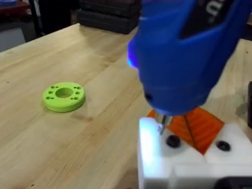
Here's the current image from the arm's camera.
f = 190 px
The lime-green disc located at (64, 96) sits 44.4 cm from the camera.
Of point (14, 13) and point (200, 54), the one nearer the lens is point (200, 54).
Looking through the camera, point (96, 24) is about 80.6 cm away.
